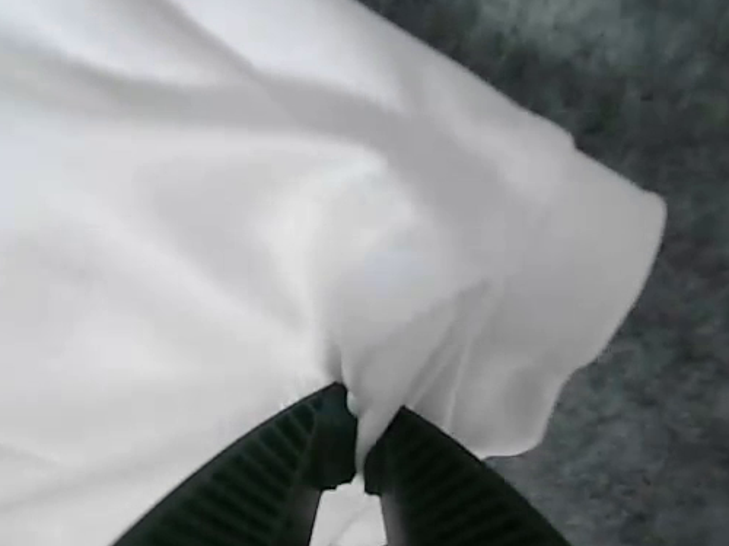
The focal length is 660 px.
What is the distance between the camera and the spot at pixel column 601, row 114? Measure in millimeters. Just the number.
114
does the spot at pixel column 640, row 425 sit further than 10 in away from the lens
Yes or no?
no
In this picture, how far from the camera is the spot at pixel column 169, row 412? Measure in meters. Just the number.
0.146
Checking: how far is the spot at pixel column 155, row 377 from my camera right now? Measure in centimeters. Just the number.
14.3
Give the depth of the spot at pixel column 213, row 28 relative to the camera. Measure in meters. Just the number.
0.112
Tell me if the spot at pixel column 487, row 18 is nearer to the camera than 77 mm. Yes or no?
no
